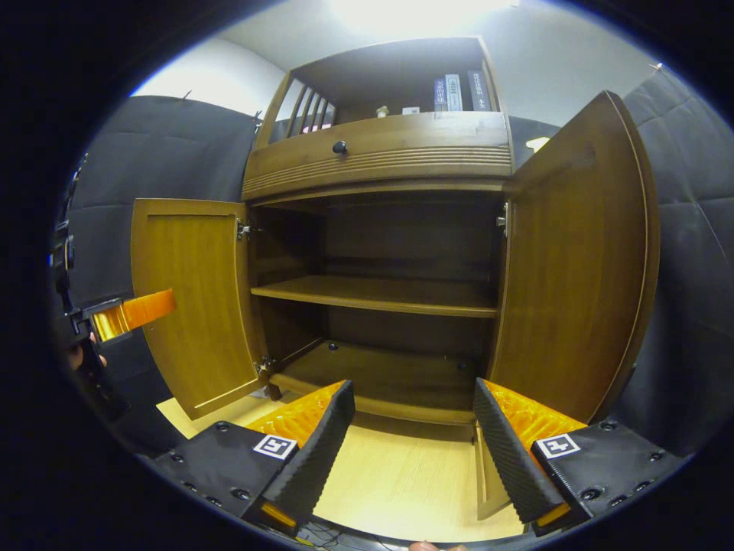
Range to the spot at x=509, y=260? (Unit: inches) 11.9 in or so.
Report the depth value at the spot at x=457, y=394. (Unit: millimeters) Approximately 525 mm.
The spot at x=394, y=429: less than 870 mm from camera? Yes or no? yes
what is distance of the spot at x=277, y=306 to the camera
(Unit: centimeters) I'd estimate 69.2 cm.
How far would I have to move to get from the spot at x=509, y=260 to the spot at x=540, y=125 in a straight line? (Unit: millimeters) Roughly 1224 mm in a straight line.
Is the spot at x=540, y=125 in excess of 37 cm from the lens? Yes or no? yes
